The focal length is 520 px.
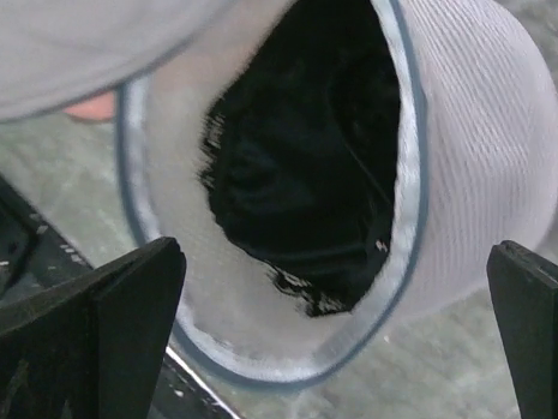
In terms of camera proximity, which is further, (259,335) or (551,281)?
(259,335)

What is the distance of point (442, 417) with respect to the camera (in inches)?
11.59

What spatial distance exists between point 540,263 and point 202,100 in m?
0.18

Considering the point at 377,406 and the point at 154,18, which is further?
the point at 377,406

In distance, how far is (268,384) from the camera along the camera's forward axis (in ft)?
0.63

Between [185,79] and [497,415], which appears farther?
[497,415]

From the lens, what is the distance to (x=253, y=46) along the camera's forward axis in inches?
9.63

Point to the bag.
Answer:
(486, 131)

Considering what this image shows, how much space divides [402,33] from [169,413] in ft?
1.09

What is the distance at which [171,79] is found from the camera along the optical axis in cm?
23.5

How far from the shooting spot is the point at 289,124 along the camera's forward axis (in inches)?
9.53

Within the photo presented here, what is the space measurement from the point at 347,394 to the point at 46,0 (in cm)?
26.6

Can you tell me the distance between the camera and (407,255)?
136mm

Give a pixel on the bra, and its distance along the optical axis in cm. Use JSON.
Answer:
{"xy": [305, 167], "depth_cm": 23.8}

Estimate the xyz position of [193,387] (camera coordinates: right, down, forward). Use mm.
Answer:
(-56, 121, 372)

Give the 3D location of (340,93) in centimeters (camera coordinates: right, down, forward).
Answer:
(2.8, -5.3, 23.3)

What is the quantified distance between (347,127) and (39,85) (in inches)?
4.84

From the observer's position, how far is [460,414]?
28.9 centimetres

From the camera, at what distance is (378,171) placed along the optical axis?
0.22 meters
